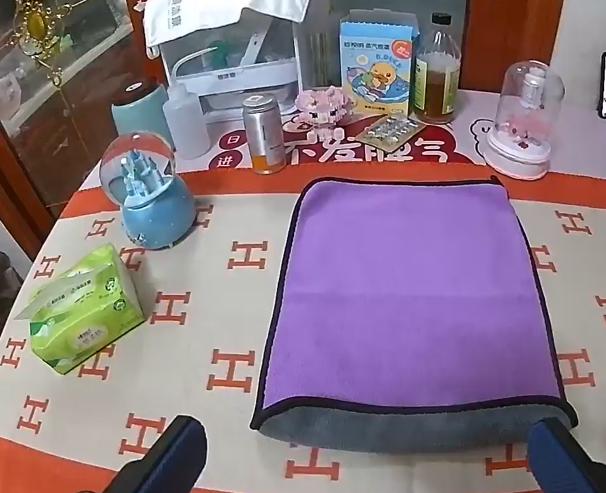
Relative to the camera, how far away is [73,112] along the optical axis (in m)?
1.459

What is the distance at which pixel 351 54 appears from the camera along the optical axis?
24.08 inches

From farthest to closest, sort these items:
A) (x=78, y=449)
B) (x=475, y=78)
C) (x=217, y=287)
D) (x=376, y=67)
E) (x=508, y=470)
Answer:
(x=475, y=78)
(x=376, y=67)
(x=217, y=287)
(x=78, y=449)
(x=508, y=470)

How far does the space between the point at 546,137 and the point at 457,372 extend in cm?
39.3

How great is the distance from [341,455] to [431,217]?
302 millimetres

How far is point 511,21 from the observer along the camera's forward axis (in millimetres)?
626

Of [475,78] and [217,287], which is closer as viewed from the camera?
[217,287]

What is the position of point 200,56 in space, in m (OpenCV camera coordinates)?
(-0.195, -0.349, 0.638)

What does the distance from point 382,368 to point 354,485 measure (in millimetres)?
111

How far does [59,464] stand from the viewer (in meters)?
0.313

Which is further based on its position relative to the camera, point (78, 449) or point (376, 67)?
point (376, 67)

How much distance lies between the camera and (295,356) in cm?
36.5

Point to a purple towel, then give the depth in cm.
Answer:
(410, 300), 39.1 cm

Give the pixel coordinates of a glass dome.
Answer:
(524, 122)

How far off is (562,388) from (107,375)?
0.481 meters

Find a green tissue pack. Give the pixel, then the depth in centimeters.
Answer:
[83,309], 37.2 centimeters

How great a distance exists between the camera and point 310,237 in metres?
0.467

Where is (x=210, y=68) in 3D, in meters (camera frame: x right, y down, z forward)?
(-0.177, -0.328, 0.650)

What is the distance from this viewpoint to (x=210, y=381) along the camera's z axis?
1.190 feet

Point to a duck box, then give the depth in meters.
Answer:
[378,65], 0.607 meters

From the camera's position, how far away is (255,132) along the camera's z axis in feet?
1.746
